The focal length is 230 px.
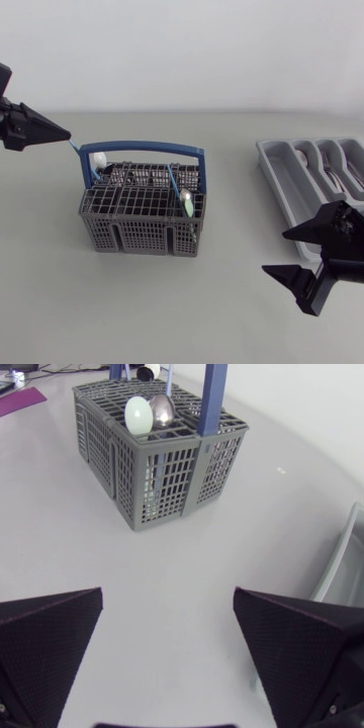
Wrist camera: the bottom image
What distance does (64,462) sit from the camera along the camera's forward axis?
323mm

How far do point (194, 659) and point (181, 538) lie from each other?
0.14 metres

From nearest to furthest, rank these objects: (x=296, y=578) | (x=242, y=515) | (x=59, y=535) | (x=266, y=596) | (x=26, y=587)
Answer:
1. (x=266, y=596)
2. (x=26, y=587)
3. (x=59, y=535)
4. (x=296, y=578)
5. (x=242, y=515)

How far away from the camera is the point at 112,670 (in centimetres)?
17.6

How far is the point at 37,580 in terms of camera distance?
0.681 ft

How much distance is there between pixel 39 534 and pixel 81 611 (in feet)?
0.69

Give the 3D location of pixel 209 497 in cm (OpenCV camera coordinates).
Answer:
(3.8, -6.5, 30.6)

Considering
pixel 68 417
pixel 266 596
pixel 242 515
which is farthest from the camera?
pixel 68 417

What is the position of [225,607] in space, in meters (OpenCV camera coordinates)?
(0.046, 0.064, 0.233)

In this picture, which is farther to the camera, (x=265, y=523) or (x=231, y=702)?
(x=265, y=523)

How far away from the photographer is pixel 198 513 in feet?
1.00

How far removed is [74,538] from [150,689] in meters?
0.18

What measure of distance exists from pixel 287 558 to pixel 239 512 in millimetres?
96

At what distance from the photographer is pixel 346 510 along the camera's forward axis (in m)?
0.40

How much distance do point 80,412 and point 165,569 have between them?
25.0cm

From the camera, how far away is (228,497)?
0.34 meters

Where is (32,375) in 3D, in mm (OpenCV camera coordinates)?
(-682, -782, 669)

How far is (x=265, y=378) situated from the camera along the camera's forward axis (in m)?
0.55

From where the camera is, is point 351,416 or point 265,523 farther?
point 351,416

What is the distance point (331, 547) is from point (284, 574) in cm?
12.7

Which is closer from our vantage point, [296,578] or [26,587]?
[26,587]

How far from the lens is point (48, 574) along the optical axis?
214 mm

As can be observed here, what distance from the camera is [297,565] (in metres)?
0.28
